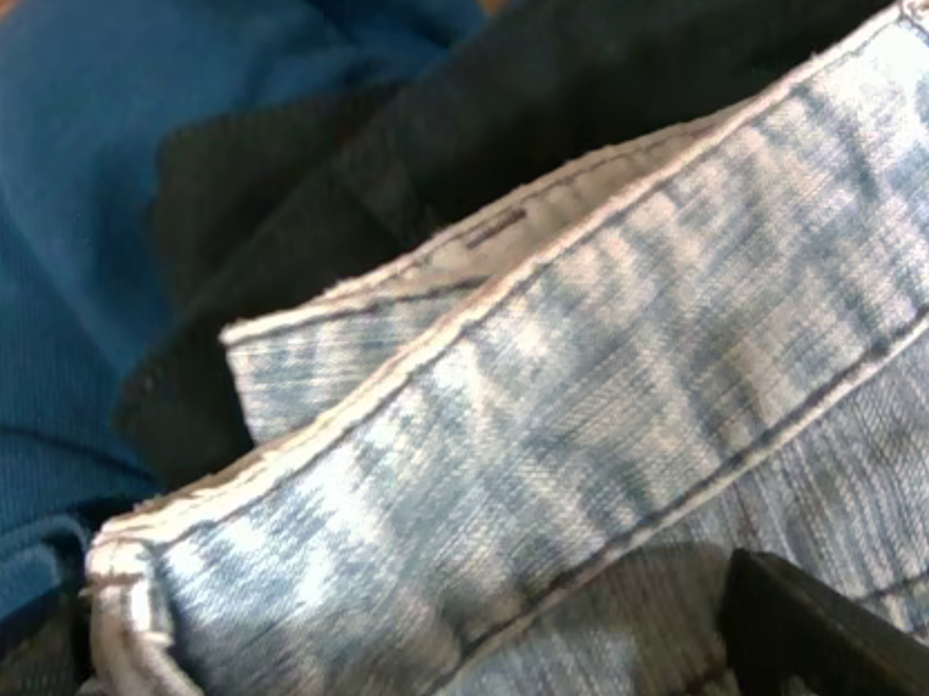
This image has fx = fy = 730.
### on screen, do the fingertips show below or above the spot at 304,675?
Above.

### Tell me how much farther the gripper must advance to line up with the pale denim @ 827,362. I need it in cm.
1.4cm.

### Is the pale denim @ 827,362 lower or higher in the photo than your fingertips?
Higher.

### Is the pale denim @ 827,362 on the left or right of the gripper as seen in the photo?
Right.

